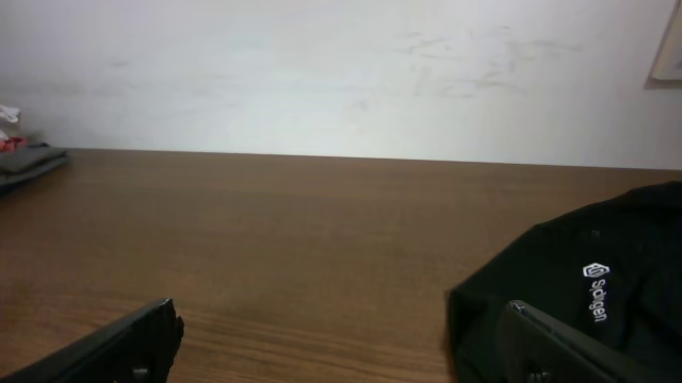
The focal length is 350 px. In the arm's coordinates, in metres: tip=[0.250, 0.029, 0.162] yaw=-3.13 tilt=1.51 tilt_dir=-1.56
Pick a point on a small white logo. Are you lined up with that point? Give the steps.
Small white logo: at (595, 270)
Going straight down, the gripper lands: below the image
Error right in the image ≈ 0.244 m
Error up in the image ≈ 0.194 m
Image right, in the arm's axes = (cos(yaw), sin(yaw)) = (cos(-3.13), sin(-3.13)) = (-1.000, -0.012)
Image up, in the arm's axes = (-sin(yaw), cos(yaw)) = (0.012, -1.000)
Move = error right · image right + error up · image up = 0.244 · (-1.000, -0.012) + 0.194 · (0.012, -1.000) = (-0.242, -0.197) m
Target = tip + move = (0.250, 0.029) + (-0.242, -0.197) = (0.008, -0.168) m
Distance to move = √((-0.242)² + (-0.197)²) = 0.312 m
Lined up (within 0.02 m)? 0.312 ≥ 0.02, so no
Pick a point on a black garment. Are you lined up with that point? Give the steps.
Black garment: at (619, 234)
Going straight down, the gripper lands: below the image
Error right in the image ≈ 0.298 m
Error up in the image ≈ 0.241 m
Image right, in the arm's axes = (cos(yaw), sin(yaw)) = (cos(-3.13), sin(-3.13)) = (-1.000, -0.012)
Image up, in the arm's axes = (-sin(yaw), cos(yaw)) = (0.012, -1.000)
Move = error right · image right + error up · image up = 0.298 · (-1.000, -0.012) + 0.241 · (0.012, -1.000) = (-0.295, -0.245) m
Target = tip + move = (0.250, 0.029) + (-0.295, -0.245) = (-0.045, -0.216) m
Distance to move = √((-0.295)² + (-0.245)²) = 0.383 m
Lined up (within 0.02 m)? 0.383 ≥ 0.02, so no
